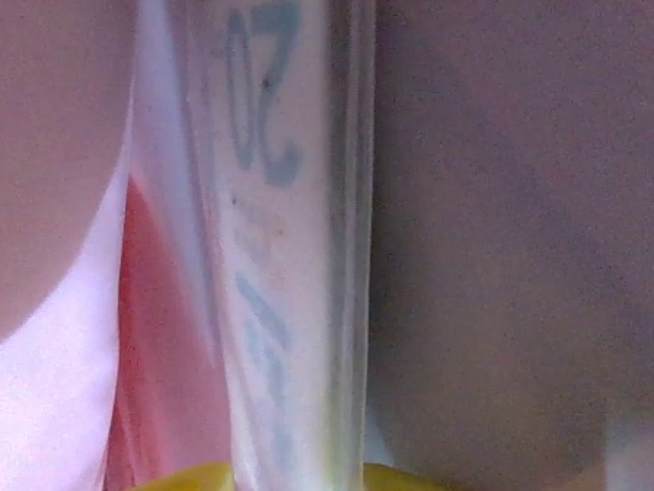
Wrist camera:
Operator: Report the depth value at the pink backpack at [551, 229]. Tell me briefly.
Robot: Close to 5.9 centimeters.
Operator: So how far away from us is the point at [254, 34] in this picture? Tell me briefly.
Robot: I'd say 8.8 centimeters.
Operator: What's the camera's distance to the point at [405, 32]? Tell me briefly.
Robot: Its depth is about 6.5 centimeters.
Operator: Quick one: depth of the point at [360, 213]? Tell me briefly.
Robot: Roughly 7.6 centimeters.
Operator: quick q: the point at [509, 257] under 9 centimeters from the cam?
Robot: Yes.
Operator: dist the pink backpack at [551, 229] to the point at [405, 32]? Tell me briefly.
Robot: Just about 2.7 centimeters.
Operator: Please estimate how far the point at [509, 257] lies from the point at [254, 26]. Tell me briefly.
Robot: Estimated: 5.1 centimeters.
